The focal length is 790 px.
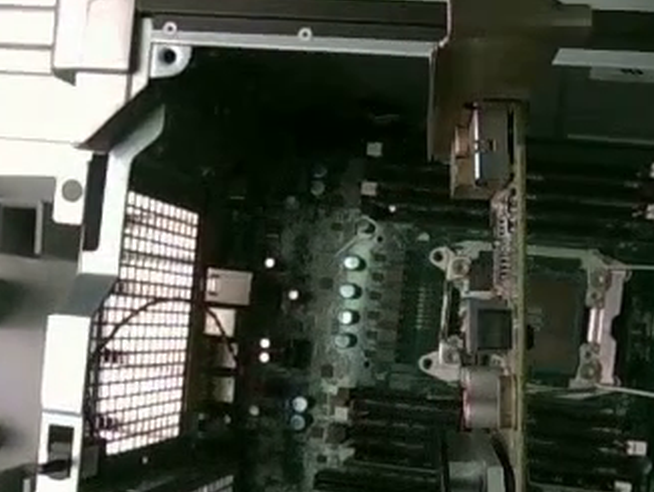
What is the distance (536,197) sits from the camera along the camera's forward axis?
400mm

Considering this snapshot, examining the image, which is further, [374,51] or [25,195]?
[25,195]

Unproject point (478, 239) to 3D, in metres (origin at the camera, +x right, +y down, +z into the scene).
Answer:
(0.079, -0.003, 0.406)

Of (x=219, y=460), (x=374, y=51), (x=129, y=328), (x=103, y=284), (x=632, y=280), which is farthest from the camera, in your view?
(x=219, y=460)

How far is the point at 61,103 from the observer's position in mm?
508

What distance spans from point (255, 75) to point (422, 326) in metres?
0.155

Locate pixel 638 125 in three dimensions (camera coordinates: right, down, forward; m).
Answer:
(0.141, -0.055, 0.348)

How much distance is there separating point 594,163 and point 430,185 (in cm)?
8.5

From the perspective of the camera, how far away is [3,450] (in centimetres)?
49.0

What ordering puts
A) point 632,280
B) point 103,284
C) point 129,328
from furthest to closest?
1. point 632,280
2. point 129,328
3. point 103,284

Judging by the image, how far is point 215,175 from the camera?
1.270 ft

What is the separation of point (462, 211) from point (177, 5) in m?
0.178

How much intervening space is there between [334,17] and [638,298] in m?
0.211

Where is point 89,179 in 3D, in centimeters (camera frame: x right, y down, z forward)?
(-8.9, -2.4, 31.7)

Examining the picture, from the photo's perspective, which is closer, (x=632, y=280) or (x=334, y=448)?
(x=632, y=280)

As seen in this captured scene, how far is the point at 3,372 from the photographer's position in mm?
495

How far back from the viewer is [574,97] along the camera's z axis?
323mm

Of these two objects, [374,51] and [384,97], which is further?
[384,97]

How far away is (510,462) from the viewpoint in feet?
0.462

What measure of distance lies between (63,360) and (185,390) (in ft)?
0.379

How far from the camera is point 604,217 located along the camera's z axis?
38.9 centimetres

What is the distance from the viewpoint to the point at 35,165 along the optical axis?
50.9 centimetres

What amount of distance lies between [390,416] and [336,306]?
0.214ft
